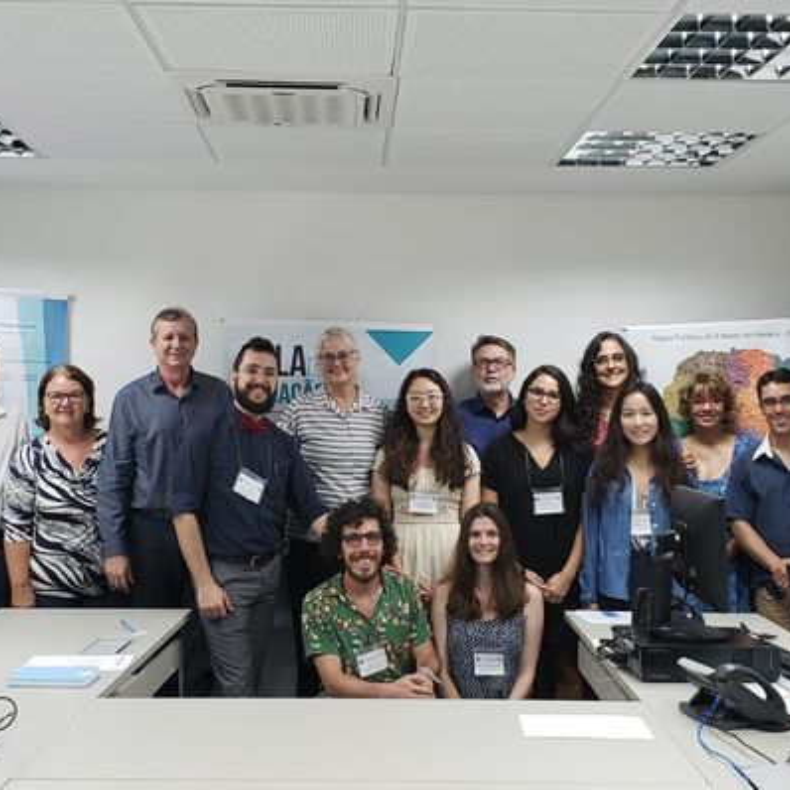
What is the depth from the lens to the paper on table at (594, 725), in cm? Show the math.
Edge pixels: (519, 727), (649, 727)
Physical size parallel to the image plane ~ 31.1 cm
Size in pixels = 649 - 519 = 130 px
Focal length ~ 860 px
Distance = focal length * physical size / size in pixels = 860 * 31.1 / 130 = 205.7 cm
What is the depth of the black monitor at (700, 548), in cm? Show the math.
Edge pixels: (694, 487), (712, 610)
Physical size parallel to the image plane ~ 35.2 cm
Size in pixels = sqrt((712 - 694)**2 + (610 - 487)**2) = 124 px
Distance = focal length * physical size / size in pixels = 860 * 35.2 / 124 = 244.1 cm
